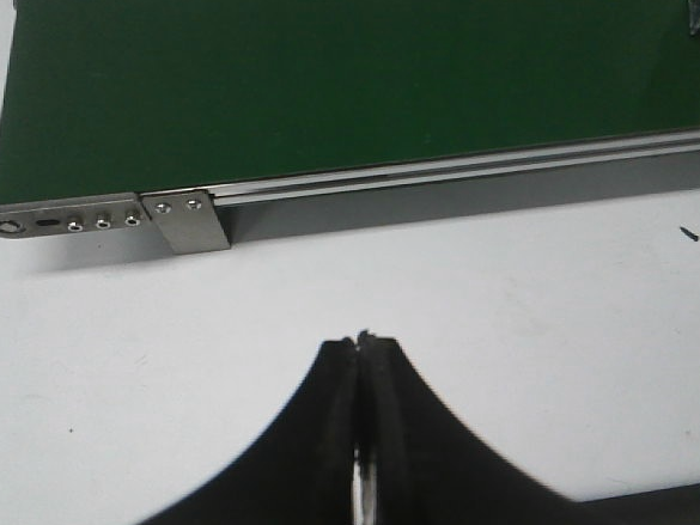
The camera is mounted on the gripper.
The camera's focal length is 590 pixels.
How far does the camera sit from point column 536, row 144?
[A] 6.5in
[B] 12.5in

[B]

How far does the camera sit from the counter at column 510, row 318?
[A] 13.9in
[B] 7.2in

[A]

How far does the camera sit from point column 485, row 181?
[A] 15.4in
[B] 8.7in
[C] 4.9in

[A]

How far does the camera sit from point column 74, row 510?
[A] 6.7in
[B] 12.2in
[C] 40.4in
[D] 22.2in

[B]

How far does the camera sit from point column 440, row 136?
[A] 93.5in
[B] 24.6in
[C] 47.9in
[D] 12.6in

[D]

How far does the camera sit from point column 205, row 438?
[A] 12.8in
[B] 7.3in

[A]

